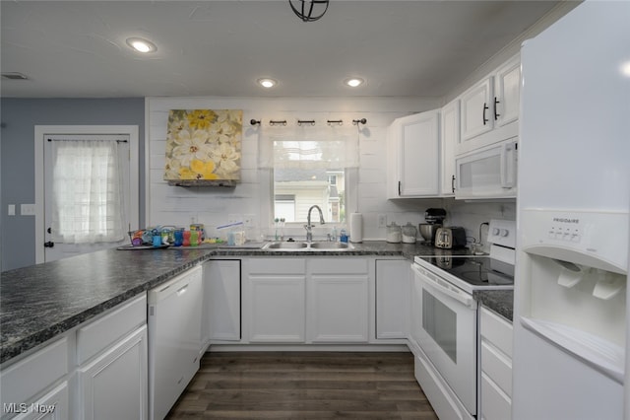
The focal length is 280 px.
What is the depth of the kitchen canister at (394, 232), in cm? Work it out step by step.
Edges: (394, 222), (394, 243)
True size ≈ 21.4 cm
Apparent size = 243 - 222 = 21 px
Distance = focal length * true size / apparent size = 280 * 21.4 / 21 = 285.3 cm
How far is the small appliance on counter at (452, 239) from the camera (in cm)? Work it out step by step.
Edges: (434, 238), (466, 238)
True size ≈ 27.9 cm
Apparent size = 466 - 434 = 32 px
Distance = focal length * true size / apparent size = 280 * 27.9 / 32 = 244.1 cm
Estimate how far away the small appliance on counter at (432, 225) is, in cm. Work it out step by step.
Edges: (441, 208), (425, 242)
True size ≈ 37.9 cm
Apparent size = sqrt((441 - 425)^2 + (242 - 208)^2) = 38 px
Distance = focal length * true size / apparent size = 280 * 37.9 / 38 = 279.3 cm
